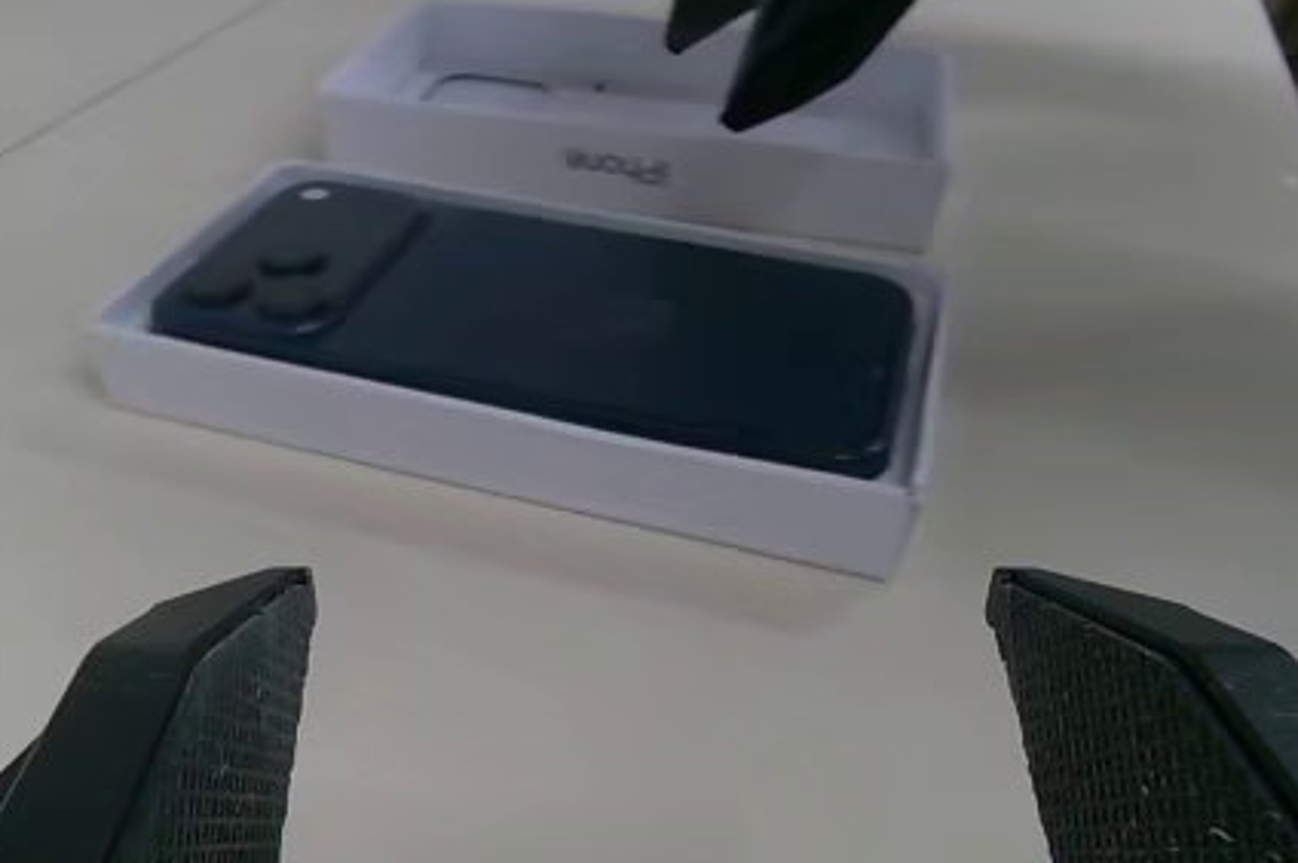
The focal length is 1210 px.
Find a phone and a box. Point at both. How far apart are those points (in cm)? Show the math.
Phone: at (390, 273), depth ≈ 27.8 cm
Box: at (531, 81), depth ≈ 42.3 cm
Difference in the image plane ≈ 10.1 cm
Depth difference = 42.3 - 27.8 = 14.5 cm
Total distance = √(difference in the image plane² + depth difference²) = √(10.1² + 14.5²) = 17.7 cm
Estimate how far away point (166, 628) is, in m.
0.08
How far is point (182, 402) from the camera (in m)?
0.26
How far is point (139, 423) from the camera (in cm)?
26.6
